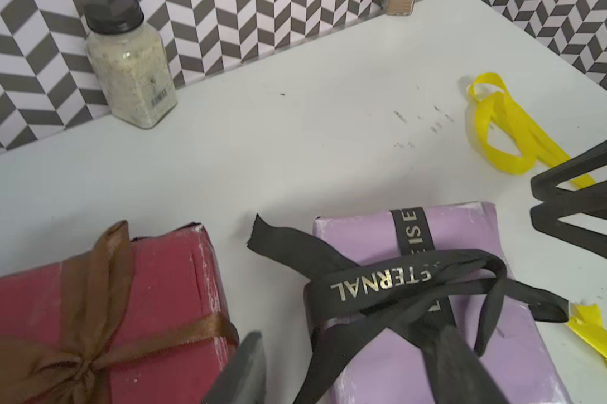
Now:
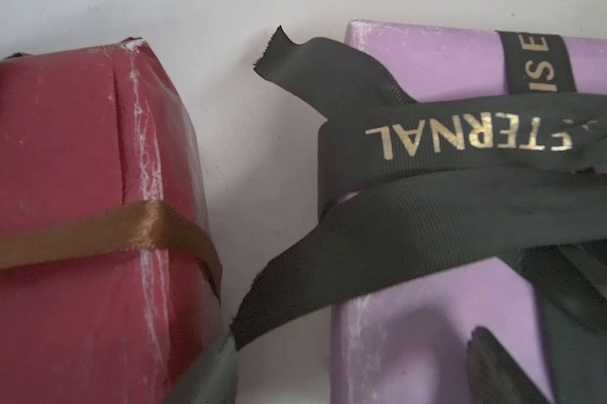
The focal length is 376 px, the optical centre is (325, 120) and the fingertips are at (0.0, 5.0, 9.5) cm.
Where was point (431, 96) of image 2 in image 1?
[361, 260]
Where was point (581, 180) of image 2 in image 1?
[438, 288]
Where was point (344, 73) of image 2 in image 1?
[310, 249]
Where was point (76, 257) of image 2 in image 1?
[183, 344]
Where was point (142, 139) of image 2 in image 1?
[208, 280]
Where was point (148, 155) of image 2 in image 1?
[211, 288]
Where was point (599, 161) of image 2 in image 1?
[444, 279]
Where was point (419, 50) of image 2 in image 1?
[351, 231]
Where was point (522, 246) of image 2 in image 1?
[408, 321]
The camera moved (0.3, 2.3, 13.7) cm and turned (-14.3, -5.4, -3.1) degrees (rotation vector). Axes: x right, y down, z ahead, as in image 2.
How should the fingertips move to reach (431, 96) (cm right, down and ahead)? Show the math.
In image 1: (361, 260)
Lens distortion: small, but non-square pixels can throw off triangulation
Estimated depth ≈ 12.9 cm
Right of the camera = (x - centre x) × depth / focal length = (431 - 325) × 12.9 / 376 = 3.6 cm
Down from the camera = (y - centre y) × depth / focal length = (96 - 120) × 12.9 / 376 = -0.8 cm
Offset = (right, down, depth) - fingertips = (3.6, -0.8, 12.9) - (0.0, 5.0, 9.5) = (3.6, -5.8, 3.4) cm
If I closed now, would that point be between the fingertips? no
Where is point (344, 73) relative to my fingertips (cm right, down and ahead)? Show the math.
In image 1: (310, 249)
Lens distortion: small, but non-square pixels can throw off triangulation
Estimated depth ≈ 13.5 cm
Right of the camera = (x - centre x) × depth / focal length = (344 - 325) × 13.5 / 376 = 0.7 cm
Down from the camera = (y - centre y) × depth / focal length = (73 - 120) × 13.5 / 376 = -1.7 cm
Offset = (right, down, depth) - fingertips = (0.7, -1.7, 13.5) - (0.0, 5.0, 9.5) = (0.7, -6.7, 4.0) cm
If I closed now, would that point be between the fingertips? no
